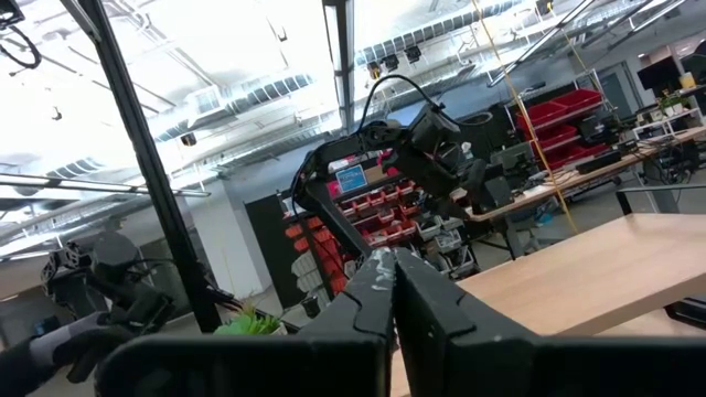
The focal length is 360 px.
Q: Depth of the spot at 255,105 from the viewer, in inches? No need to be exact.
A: 146
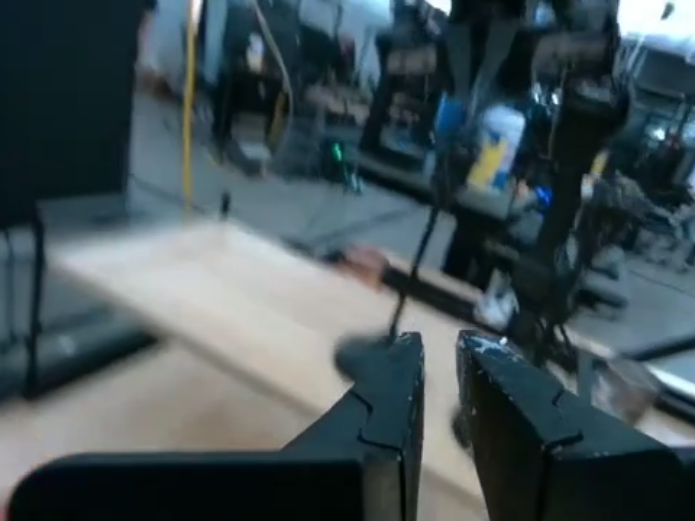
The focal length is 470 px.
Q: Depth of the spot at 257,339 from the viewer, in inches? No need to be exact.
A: 13
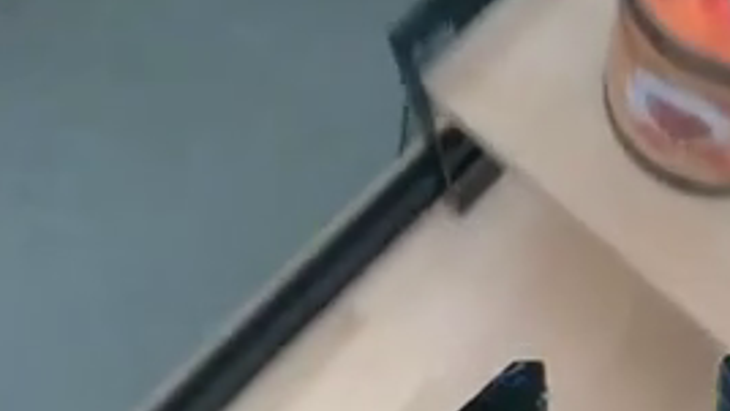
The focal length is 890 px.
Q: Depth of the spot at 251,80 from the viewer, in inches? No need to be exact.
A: 59
